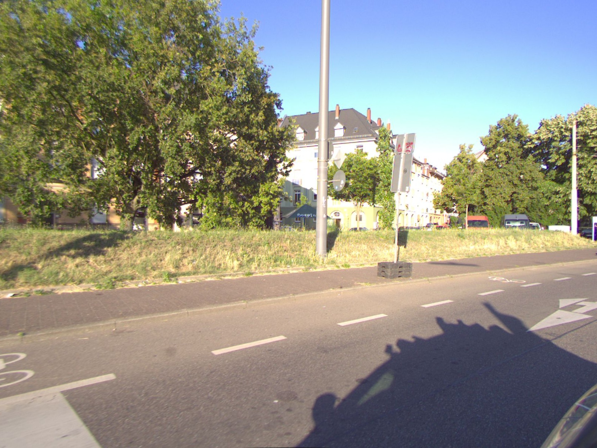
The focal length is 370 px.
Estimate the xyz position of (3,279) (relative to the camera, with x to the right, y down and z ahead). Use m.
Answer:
(-5.11, 0.92, 6.31)

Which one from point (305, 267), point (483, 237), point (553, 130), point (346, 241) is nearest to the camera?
point (305, 267)

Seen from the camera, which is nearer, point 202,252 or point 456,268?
point 202,252

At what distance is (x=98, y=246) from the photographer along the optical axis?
8.32 metres

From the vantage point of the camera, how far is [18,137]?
1339 cm

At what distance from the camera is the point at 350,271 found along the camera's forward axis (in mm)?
9559

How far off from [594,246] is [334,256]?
1930 centimetres

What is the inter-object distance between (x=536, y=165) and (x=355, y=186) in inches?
1082

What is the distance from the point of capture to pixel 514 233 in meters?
20.9

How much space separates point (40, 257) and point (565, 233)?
28389 mm

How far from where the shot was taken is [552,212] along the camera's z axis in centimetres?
4458

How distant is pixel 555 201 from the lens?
43.5 metres

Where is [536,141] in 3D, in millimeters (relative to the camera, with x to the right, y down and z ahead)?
(28411, -9508, 44827)

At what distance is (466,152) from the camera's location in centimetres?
5279

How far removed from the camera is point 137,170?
57.4 feet

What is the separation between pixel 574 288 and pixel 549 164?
47.8 m

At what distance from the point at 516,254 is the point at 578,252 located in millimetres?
4525

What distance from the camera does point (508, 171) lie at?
4785 cm

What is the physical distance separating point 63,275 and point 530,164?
51368 millimetres

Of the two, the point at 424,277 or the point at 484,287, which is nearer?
the point at 484,287

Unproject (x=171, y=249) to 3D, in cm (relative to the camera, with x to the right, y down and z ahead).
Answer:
(-311, 60, 897)

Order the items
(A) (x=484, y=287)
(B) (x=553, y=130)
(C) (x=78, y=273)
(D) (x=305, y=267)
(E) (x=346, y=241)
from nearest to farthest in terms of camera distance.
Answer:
(C) (x=78, y=273) → (A) (x=484, y=287) → (D) (x=305, y=267) → (E) (x=346, y=241) → (B) (x=553, y=130)
